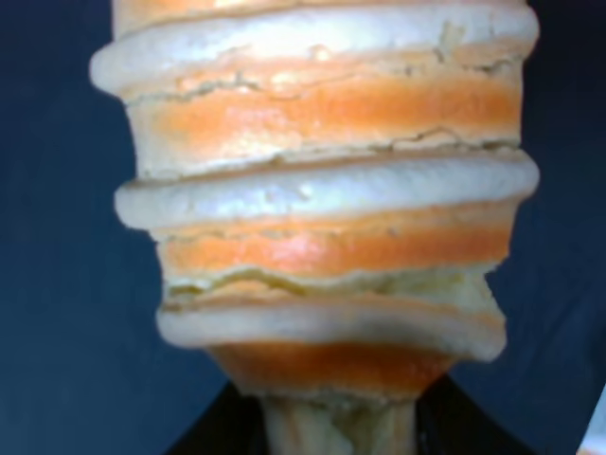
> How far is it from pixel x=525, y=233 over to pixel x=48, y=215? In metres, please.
roughly 0.227 metres
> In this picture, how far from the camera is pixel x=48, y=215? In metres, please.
It's about 0.279 metres away.
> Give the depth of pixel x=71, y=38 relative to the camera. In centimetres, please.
Its depth is about 26.6 centimetres.
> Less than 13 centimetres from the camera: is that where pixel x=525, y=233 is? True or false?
False.
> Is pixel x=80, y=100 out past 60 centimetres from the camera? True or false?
False.
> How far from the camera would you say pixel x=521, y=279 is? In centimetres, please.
The depth is 27.4 centimetres.
